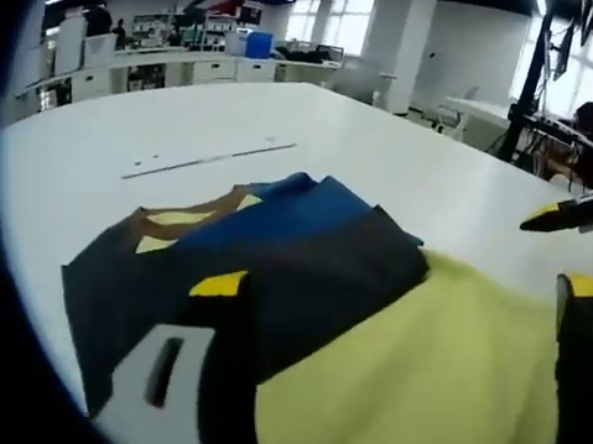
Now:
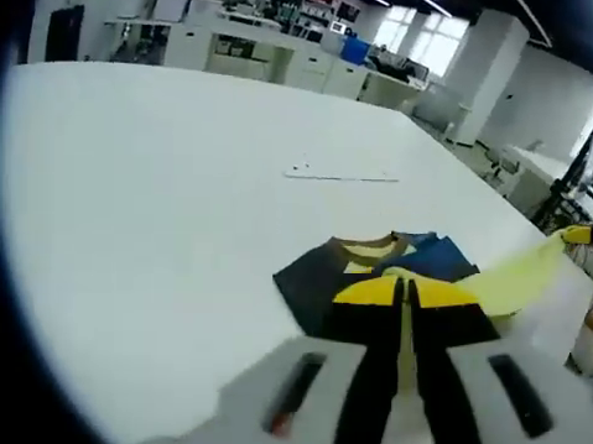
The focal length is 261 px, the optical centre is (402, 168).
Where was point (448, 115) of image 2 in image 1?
[372, 86]
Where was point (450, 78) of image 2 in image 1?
[366, 52]
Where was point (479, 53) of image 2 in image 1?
[391, 20]
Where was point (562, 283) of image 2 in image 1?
hidden
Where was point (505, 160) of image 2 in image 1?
[444, 115]
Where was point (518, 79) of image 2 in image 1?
[437, 36]
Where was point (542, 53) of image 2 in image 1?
[458, 5]
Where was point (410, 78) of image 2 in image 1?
[324, 60]
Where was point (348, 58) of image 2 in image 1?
[254, 56]
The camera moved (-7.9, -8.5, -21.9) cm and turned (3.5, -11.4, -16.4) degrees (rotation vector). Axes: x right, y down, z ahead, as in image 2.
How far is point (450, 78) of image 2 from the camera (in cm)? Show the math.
Same point in image 1: (366, 52)
Lens distortion: too large to triangulate
Depth ≈ 443.9 cm
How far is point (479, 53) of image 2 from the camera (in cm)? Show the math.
Same point in image 1: (391, 20)
Lens distortion: too large to triangulate
Depth ≈ 399.8 cm
